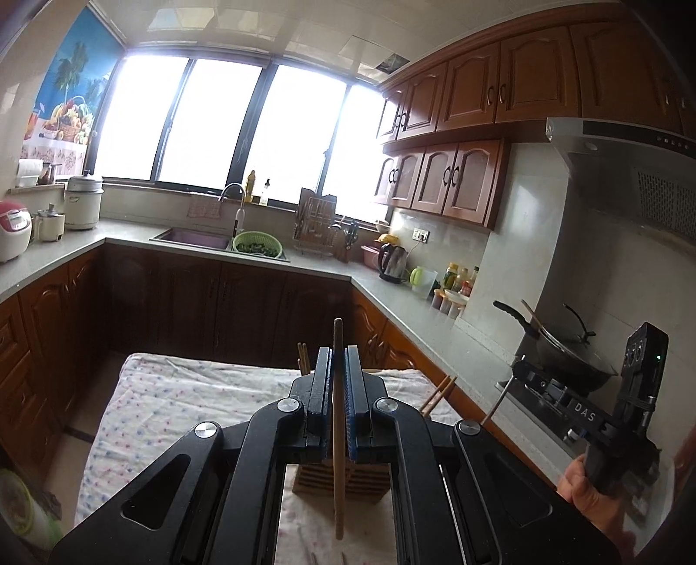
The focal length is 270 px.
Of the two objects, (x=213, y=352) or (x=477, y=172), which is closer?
(x=477, y=172)

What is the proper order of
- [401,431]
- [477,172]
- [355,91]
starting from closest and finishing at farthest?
[401,431], [477,172], [355,91]

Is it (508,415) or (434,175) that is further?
(434,175)

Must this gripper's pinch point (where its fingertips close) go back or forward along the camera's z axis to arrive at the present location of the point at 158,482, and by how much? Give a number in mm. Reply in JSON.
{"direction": "back", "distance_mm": 90}

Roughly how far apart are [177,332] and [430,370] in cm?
130.2

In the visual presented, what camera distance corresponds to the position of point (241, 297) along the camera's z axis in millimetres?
1366

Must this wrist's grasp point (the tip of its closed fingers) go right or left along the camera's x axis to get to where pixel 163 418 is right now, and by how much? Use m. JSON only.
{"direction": "left", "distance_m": 0.301}

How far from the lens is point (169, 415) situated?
37.2cm

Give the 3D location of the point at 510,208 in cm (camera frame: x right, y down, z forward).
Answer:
(72.6, -31.8, 90.3)

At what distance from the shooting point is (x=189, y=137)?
1.597 metres

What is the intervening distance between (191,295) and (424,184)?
4.690 ft

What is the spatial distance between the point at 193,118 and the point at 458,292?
7.149ft

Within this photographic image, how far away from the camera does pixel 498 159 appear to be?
903 millimetres

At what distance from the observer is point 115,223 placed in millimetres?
1310

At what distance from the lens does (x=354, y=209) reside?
7.060 ft

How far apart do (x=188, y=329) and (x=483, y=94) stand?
190.2 cm

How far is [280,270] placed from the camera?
137.9cm

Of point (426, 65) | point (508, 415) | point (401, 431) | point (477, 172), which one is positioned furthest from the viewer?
point (426, 65)

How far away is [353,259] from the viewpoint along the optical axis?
1948 mm

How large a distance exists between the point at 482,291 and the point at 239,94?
210.1cm

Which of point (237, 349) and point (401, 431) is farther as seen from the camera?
point (237, 349)

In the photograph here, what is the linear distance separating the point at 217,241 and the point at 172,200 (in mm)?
494

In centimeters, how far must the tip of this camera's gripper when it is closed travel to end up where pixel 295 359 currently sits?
152.8

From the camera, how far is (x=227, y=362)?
4.819ft

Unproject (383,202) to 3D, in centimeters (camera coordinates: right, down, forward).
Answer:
(34.6, -59.2, 183.4)

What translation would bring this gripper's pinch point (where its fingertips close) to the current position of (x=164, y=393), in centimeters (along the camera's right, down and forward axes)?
(-33.1, 17.5, 28.3)

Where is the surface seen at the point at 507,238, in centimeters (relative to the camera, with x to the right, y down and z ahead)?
(70.1, -18.9, 91.6)
